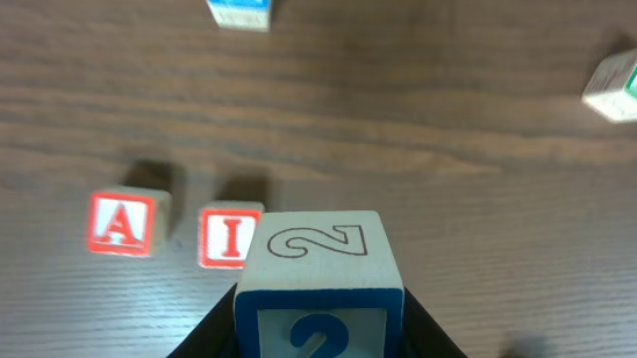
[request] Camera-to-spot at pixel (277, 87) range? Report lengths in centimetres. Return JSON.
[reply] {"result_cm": 21.6}
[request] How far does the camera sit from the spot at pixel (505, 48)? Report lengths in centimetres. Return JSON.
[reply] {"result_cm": 23.0}
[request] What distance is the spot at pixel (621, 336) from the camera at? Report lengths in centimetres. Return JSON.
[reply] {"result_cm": 25.0}
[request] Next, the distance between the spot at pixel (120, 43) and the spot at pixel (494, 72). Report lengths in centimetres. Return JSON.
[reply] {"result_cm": 22.0}
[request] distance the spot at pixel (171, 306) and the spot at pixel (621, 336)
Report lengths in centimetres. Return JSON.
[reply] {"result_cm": 28.7}
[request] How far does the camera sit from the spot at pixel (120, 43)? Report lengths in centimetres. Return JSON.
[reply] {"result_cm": 20.5}
